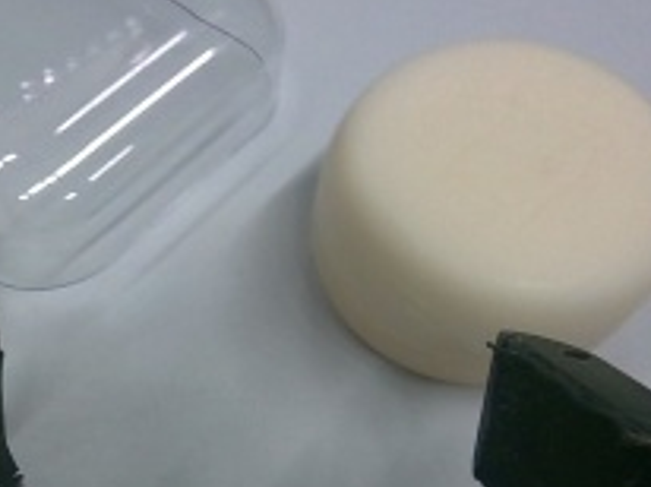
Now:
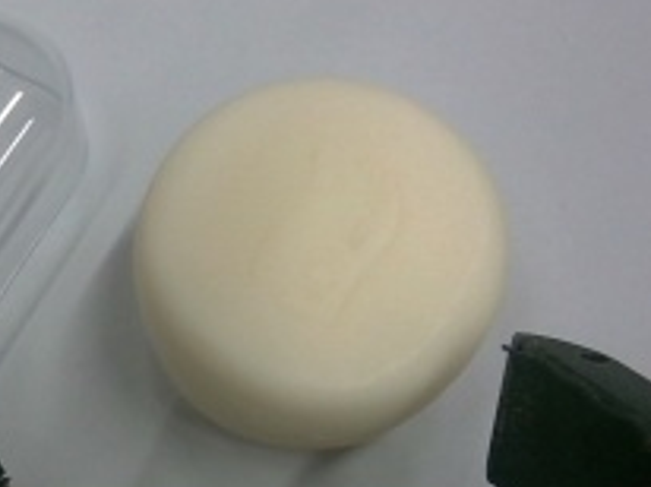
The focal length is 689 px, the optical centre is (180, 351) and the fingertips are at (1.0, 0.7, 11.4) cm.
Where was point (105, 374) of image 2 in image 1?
[267, 279]
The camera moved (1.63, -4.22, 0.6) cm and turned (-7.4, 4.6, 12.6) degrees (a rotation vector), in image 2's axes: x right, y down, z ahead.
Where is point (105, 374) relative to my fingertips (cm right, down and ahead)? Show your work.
Same point in image 1: (267, 279)
Lens distortion: small
Corrected for the turn = (267, 279) rotated by (7.4, -4.6, -12.6) degrees = (185, 177)
Disparity in y = 177 - 374 = -197 px
Pixels from centre = 177 - 351 = -174 px
Depth = (focal length · move down - pixels from centre · move ahead) / disparity = (689 · (-4.22) - (-174) · 0.6) / (-197) = (-2907.58 - (-104.4)) / (-197) = -2803.18 / (-197) = 14.2 cm
Right of the camera = (x - centre x) · depth / focal length = (105 - 180) · 14.2 / 689 = -1.5 cm
Down from the camera = (y - centre y) · depth / focal length = (374 - 351) · 14.2 / 689 = 0.5 cm
Offset = (right, down, depth) - fingertips = (-1.5, 0.5, 14.2) - (1.0, 0.7, 11.4) = (-2.5, -0.2, 2.8) cm
Between the fingers? no
